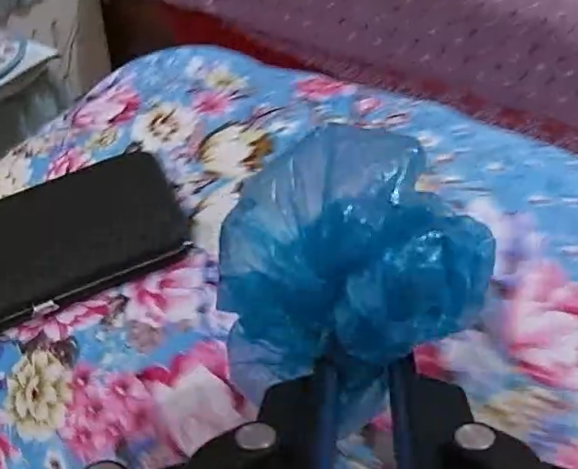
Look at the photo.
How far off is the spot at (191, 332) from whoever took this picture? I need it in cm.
19.7 centimetres

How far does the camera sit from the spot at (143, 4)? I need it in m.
1.139 metres

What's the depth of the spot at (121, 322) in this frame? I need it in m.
0.200 metres

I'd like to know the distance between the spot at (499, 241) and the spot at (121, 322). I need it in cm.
17.1 centimetres

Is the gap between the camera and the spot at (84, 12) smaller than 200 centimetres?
yes

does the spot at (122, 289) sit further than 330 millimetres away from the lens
no

